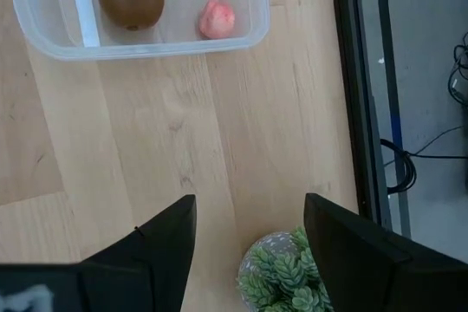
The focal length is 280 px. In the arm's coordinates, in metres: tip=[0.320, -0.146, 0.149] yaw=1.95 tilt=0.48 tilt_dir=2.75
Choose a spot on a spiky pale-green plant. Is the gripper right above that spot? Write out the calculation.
Spiky pale-green plant: pixel (282, 270)
Spot straight below the gripper: (175, 174)
Gap right in the picture ~ 0.059 m
Gap up in the picture ~ -0.062 m
Picture right, in the arm's axes = (cos(yaw), sin(yaw)) = (cos(1.95), sin(1.95)) = (-0.370, 0.929)
Picture up, in the arm's axes = (-sin(yaw), cos(yaw)) = (-0.929, -0.370)
Move = gap right * picture right + gap up * picture up = 0.059 * (-0.370, 0.929) + (-0.062) * (-0.929, -0.370) = (0.036, 0.078) m
New position = tip + move = (0.320, -0.146) + (0.036, 0.078) = (0.356, -0.068) m
Distance to move = sqrt(0.036**2 + 0.078**2) = 0.086 m
Lined up (within 0.02 m)? 0.086 >= 0.02, so no
